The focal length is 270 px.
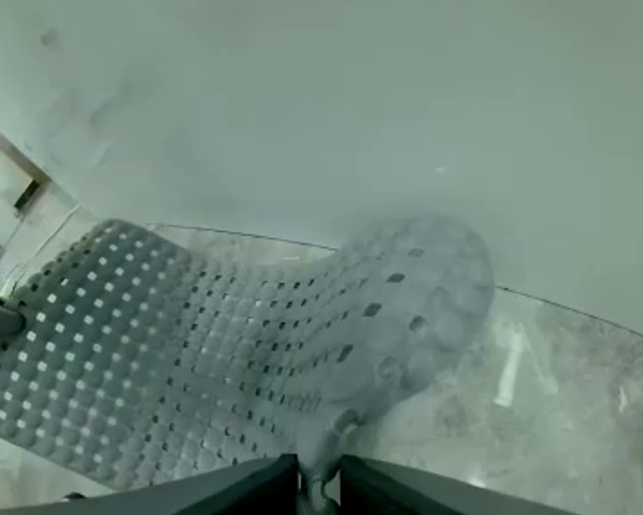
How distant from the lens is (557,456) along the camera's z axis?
15.8 centimetres

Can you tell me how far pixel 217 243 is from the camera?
1.441 ft

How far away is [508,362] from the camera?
0.23m

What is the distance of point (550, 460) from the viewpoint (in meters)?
0.16

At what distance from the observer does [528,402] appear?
0.647ft
